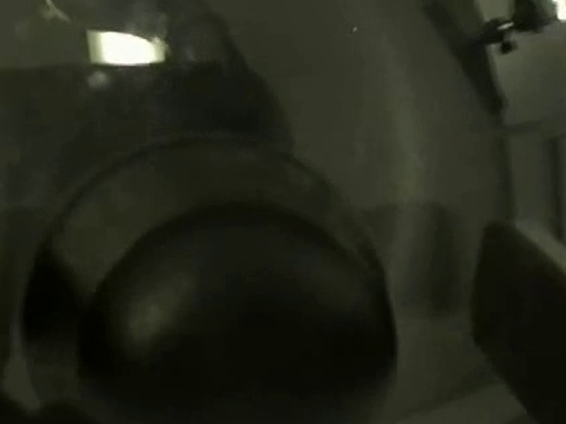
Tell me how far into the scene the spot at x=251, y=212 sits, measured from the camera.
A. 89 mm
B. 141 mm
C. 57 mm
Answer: B. 141 mm
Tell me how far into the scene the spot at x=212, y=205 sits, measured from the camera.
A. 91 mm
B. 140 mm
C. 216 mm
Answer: B. 140 mm
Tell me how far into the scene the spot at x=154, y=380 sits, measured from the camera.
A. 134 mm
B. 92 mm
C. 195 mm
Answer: A. 134 mm
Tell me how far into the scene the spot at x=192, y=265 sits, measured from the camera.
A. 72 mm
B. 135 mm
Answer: B. 135 mm
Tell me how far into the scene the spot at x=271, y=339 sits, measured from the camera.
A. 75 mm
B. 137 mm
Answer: B. 137 mm
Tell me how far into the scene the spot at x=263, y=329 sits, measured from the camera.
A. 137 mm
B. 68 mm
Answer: A. 137 mm
